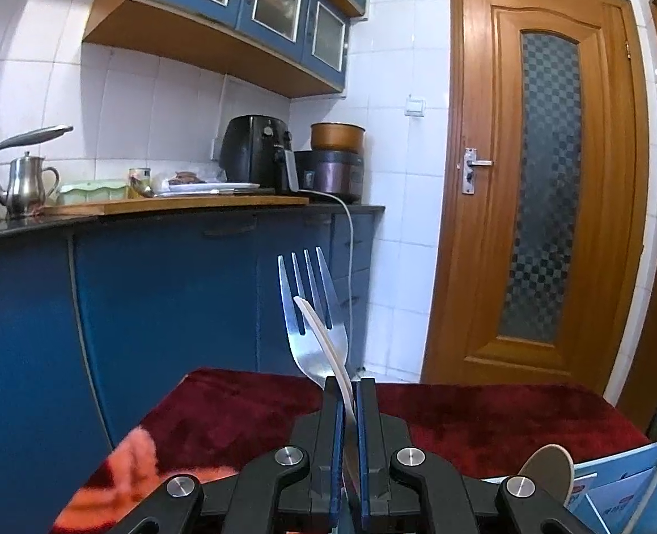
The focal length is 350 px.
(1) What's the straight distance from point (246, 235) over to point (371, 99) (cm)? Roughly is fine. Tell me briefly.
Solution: Point (246, 235) and point (371, 99) are 100 cm apart.
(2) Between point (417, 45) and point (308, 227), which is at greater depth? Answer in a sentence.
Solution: Comparing how far point (417, 45) and point (308, 227) are from the camera, the farther is point (417, 45).
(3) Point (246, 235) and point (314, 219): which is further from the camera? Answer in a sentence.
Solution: Of the pair point (246, 235) and point (314, 219), the one farther out is point (314, 219).
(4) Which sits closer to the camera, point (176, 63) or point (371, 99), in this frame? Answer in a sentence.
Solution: Measured from the camera, the closer of point (176, 63) and point (371, 99) is point (176, 63).
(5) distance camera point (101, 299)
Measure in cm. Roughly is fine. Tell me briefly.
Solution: Judging by eye, point (101, 299) is 50 cm from the camera.
